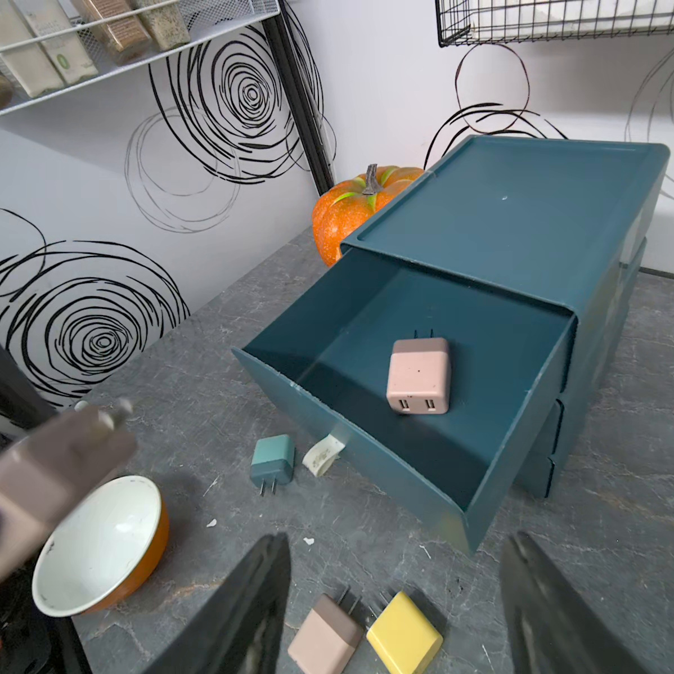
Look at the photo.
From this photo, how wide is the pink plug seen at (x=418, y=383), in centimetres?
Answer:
4.2cm
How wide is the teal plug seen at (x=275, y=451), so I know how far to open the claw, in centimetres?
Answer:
4.6cm
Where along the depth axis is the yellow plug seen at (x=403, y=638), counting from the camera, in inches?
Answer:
11.2in
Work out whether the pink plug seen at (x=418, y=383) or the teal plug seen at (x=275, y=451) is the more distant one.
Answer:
The teal plug
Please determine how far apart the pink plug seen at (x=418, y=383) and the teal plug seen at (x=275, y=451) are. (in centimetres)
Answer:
24.7cm
